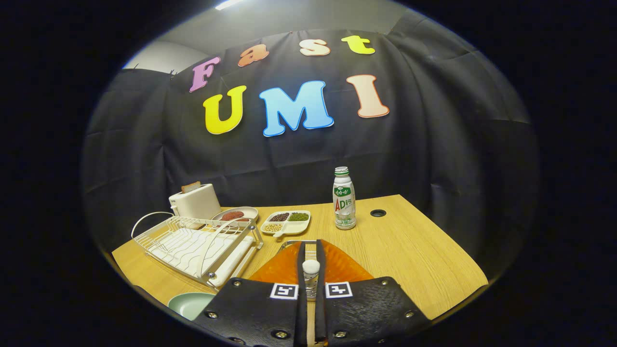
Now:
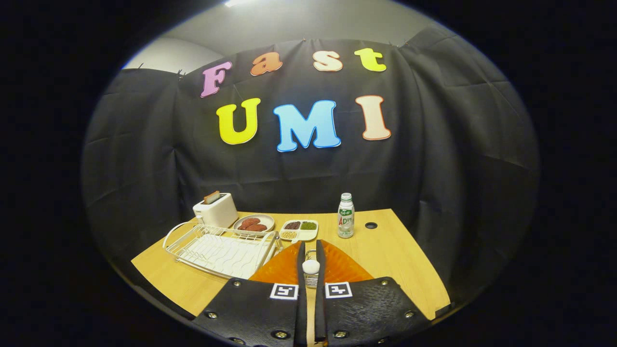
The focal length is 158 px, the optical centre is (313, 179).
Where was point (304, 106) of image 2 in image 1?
[292, 88]
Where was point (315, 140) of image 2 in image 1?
[304, 121]
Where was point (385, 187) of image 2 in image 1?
[389, 170]
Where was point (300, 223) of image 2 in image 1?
[288, 215]
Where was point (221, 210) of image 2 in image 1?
[199, 200]
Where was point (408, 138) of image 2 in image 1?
[408, 116]
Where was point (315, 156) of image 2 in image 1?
[306, 140]
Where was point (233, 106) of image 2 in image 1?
[219, 96]
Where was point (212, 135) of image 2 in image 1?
[198, 127]
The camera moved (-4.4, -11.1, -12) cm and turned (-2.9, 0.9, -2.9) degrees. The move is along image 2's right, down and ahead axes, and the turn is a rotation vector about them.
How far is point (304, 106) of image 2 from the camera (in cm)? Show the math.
Match in image 1: (292, 88)
Lens distortion: too large to triangulate
Depth ≈ 73.4 cm
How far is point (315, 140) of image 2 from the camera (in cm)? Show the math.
Match in image 1: (304, 121)
Lens distortion: too large to triangulate
Depth ≈ 77.8 cm
